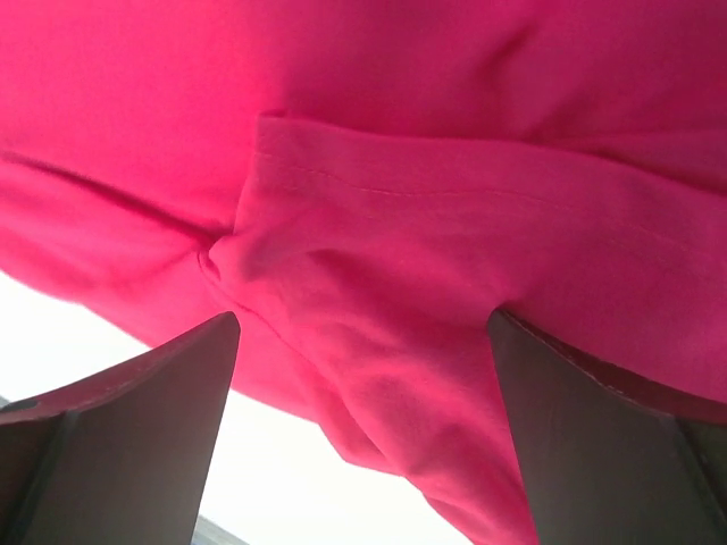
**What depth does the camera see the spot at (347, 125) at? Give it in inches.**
about 5.7 inches

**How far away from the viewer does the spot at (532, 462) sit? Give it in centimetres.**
about 11.5 centimetres

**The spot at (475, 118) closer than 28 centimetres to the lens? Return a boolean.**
true

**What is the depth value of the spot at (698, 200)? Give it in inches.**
about 4.7 inches

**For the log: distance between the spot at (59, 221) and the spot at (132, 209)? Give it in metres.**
about 0.047 metres

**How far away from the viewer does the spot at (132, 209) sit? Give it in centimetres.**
about 19.3 centimetres

